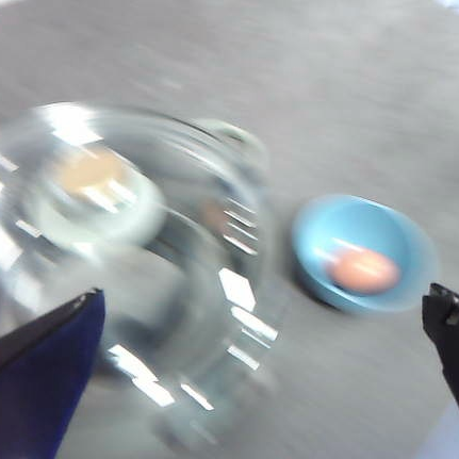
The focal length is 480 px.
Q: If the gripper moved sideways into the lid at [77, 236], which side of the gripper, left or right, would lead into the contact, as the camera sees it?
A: Left
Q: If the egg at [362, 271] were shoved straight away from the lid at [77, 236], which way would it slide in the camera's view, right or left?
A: Right
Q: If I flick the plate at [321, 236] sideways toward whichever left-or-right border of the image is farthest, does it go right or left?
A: Left
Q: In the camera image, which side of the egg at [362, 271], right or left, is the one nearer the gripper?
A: Left
